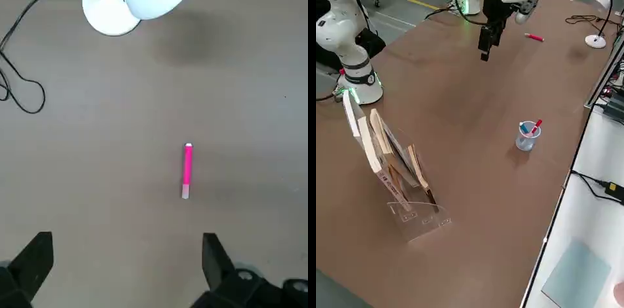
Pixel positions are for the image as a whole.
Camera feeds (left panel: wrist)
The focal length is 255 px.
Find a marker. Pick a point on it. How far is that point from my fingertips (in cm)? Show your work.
Where the fingertips would meet: pixel (129, 236), depth ≈ 15.6 cm
Marker: pixel (186, 171), depth ≈ 59.5 cm
Ahead = object depth - fingertip depth = 59.5 - 15.6 = 43.9 cm
Right of the fingertips ≈ 11.0 cm
Down from the fingertips ≈ -1.1 cm
Straight-line distance = √(ahead² + right² + down²) = √(43.9² + 11.0² + (-1.1)²) = 45.3 cm
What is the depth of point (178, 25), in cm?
56.9
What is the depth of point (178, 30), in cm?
57.0
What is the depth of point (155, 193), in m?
0.618
